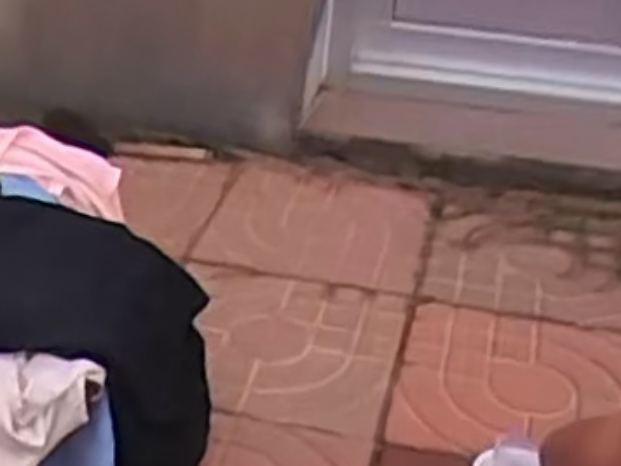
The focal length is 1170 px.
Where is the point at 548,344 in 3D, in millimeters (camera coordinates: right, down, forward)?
(276, 131, 1421)

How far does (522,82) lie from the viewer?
6.268ft

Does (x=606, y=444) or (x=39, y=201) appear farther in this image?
(x=39, y=201)

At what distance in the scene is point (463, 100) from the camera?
187.8 centimetres

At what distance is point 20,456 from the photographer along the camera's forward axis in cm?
85.2

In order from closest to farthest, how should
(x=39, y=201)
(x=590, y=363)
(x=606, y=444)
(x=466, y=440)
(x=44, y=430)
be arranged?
(x=606, y=444)
(x=44, y=430)
(x=39, y=201)
(x=466, y=440)
(x=590, y=363)

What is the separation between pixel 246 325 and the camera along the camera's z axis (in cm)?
139.6

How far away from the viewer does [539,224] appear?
5.446 feet

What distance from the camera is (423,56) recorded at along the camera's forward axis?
194.8cm

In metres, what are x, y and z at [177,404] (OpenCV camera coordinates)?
(-0.116, 0.149, 1.011)

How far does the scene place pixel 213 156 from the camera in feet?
5.764

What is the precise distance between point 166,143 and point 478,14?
0.638 metres

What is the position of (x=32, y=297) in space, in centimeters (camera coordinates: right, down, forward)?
(-20.5, 4.8, 84.7)

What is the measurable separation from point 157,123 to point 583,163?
67.1 centimetres

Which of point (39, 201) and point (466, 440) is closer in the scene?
point (39, 201)

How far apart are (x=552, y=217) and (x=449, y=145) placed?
0.658 feet

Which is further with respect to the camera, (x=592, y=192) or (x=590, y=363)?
(x=592, y=192)

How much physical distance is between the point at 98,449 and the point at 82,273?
0.496 feet

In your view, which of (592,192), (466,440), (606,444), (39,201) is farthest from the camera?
(592,192)

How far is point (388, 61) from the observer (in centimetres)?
194.2

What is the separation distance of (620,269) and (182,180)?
60.2cm

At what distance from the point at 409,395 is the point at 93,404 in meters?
0.500

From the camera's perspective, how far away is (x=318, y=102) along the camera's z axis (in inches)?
72.46
